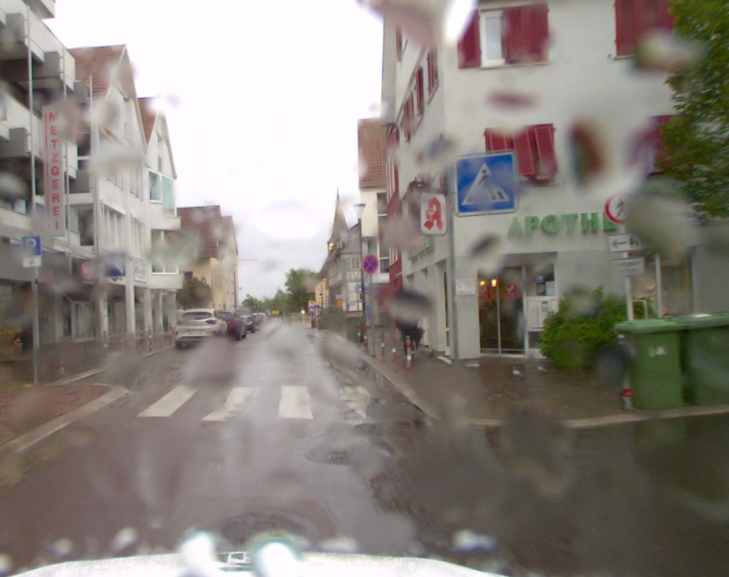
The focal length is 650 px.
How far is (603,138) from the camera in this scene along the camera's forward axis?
596 inches

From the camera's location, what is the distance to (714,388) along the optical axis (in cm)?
863

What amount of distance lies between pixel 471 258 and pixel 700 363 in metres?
6.62

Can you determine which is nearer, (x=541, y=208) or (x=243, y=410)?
(x=243, y=410)

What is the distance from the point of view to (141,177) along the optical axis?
35851mm

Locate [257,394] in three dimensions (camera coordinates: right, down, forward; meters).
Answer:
(-1.96, 1.84, 11.22)

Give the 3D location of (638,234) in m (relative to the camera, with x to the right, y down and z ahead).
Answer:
(4.57, -0.92, 12.52)

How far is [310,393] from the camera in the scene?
1158 centimetres

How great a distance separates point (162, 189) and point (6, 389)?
1106 inches

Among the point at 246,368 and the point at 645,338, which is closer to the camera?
the point at 645,338

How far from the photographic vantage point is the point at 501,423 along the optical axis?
843cm

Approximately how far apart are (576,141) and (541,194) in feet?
4.30

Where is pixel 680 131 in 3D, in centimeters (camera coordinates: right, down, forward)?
(547, -278, 1319)

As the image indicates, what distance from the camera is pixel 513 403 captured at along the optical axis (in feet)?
31.5

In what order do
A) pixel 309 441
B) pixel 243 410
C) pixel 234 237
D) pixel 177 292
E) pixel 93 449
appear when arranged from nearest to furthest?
pixel 93 449, pixel 309 441, pixel 243 410, pixel 177 292, pixel 234 237

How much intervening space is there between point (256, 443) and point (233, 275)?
66.4m

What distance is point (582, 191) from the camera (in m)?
15.1

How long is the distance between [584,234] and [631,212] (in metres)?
2.53

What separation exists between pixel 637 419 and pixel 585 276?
693 cm

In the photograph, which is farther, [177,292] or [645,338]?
[177,292]

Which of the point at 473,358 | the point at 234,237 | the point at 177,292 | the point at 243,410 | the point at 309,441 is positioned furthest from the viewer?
the point at 234,237

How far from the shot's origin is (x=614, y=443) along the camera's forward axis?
701cm

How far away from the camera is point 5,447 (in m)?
6.51
